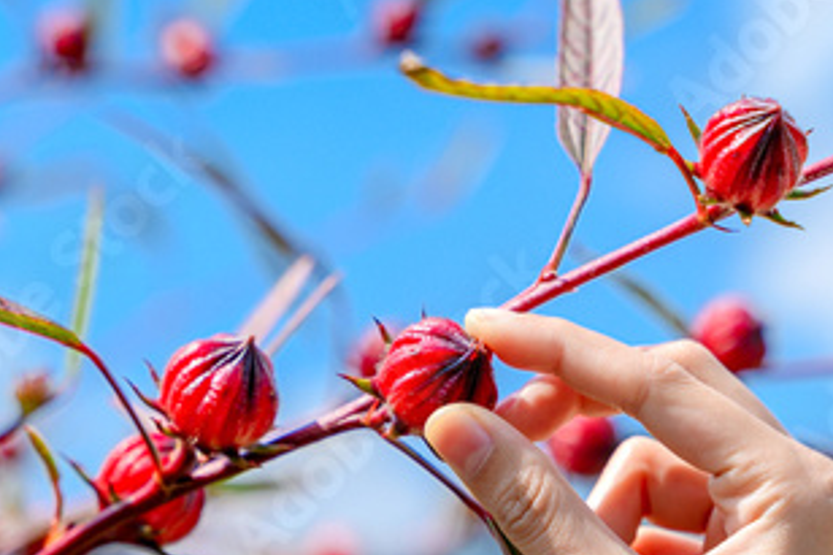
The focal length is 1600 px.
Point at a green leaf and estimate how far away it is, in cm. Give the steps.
Position in the image: (544, 98)
Opposite edges: (401, 69), (666, 134)
Apparent size = sqrt((666 - 401)^2 + (134 - 69)^2) = 273 px
True size: about 6.1 cm
Distance = focal length * true size / apparent size = 1600 * 6.1 / 273 = 35.8 cm
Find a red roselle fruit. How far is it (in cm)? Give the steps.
Position in the image: (434, 372)
Opposite edges: (377, 391), (490, 356)
Apparent size = sqrt((490 - 377)^2 + (391 - 356)^2) = 118 px
True size: about 2.7 cm
Distance = focal length * true size / apparent size = 1600 * 2.7 / 118 = 36.6 cm
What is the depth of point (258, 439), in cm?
37.1
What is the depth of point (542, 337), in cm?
41.6
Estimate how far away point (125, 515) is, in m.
0.372
